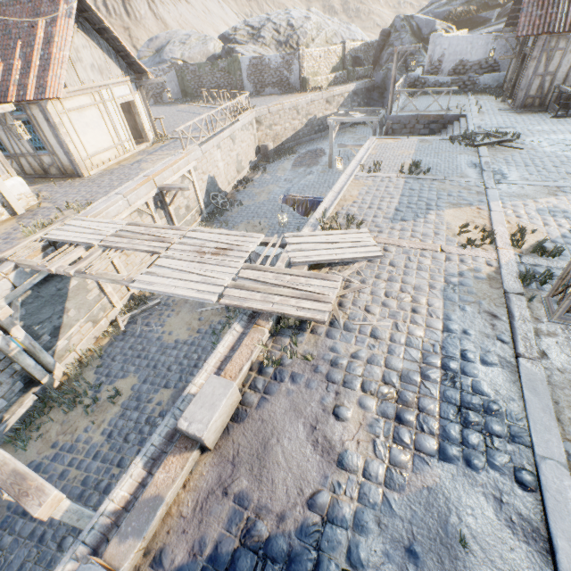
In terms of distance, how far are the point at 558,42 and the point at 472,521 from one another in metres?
19.3

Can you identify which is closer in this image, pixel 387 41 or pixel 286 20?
pixel 387 41

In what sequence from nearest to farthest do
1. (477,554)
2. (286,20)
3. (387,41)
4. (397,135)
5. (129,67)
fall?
(477,554)
(129,67)
(397,135)
(387,41)
(286,20)

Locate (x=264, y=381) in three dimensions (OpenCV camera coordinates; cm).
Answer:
(-31, 141, 420)

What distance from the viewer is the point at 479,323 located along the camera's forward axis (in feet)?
15.2

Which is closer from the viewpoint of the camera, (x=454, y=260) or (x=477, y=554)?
(x=477, y=554)

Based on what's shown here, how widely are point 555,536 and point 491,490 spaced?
0.52 m

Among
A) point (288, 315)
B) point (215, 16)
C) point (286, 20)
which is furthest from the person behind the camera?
point (215, 16)

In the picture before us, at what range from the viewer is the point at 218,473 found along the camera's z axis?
3350mm

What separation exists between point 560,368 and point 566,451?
3.97 ft

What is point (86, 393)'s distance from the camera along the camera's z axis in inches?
316

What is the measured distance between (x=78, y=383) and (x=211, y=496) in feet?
23.8

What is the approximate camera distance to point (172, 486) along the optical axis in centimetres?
315

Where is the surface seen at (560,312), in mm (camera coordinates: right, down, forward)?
(2088, 206, 2166)

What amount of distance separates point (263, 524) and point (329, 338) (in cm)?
254

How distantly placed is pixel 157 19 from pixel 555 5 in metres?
56.7

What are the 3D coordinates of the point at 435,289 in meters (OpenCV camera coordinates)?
(2.80, 0.07, 5.32)

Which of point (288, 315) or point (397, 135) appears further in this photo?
point (397, 135)

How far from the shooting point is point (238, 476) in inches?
130

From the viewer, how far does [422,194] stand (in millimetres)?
8328

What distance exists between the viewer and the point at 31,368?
7641 mm

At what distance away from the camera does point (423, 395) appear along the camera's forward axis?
382cm

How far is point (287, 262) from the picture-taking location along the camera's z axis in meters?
6.17
